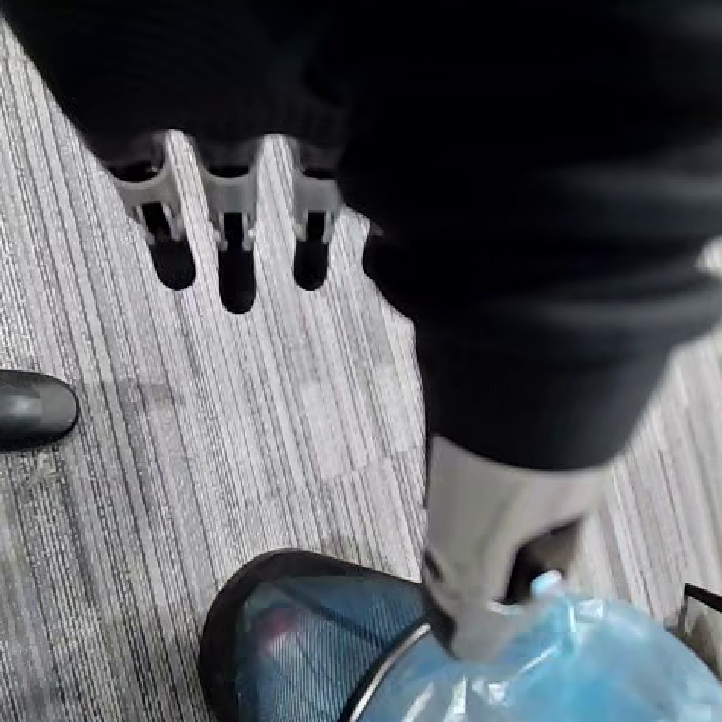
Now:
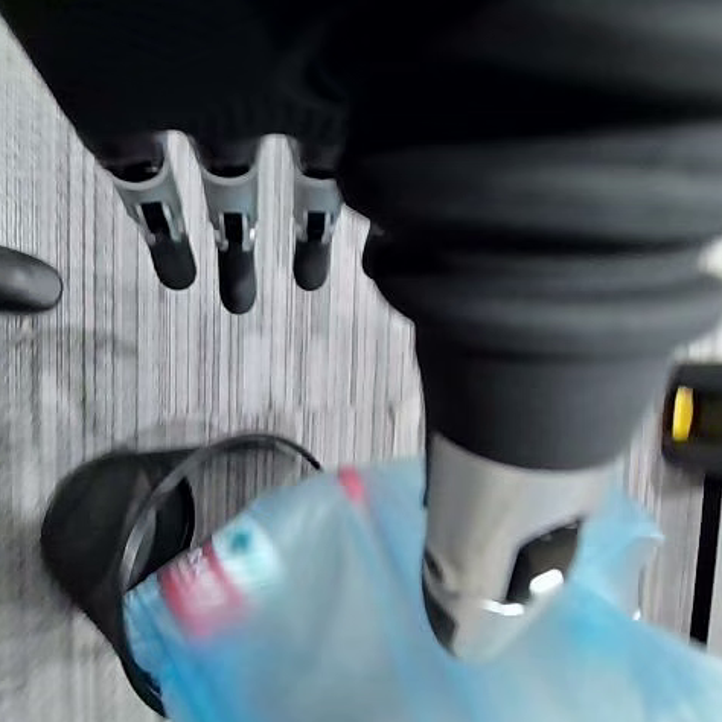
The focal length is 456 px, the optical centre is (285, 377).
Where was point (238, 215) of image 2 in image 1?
on the gripper
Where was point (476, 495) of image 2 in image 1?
on the gripper
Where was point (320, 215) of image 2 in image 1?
on the gripper
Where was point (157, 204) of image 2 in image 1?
on the gripper
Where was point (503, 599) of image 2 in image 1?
on the gripper
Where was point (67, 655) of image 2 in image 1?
out of view
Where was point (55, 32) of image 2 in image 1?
on the gripper
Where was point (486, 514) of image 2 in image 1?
on the gripper
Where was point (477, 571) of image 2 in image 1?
on the gripper
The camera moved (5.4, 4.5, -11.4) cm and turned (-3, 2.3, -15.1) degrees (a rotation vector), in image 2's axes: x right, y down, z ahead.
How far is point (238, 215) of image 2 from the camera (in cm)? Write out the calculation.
Match in image 1: it moves with the camera, so can't triangulate
Depth by eye ~ 14.6 cm
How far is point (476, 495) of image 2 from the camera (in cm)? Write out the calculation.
Match in image 1: it moves with the camera, so can't triangulate
Depth by eye ~ 6.0 cm
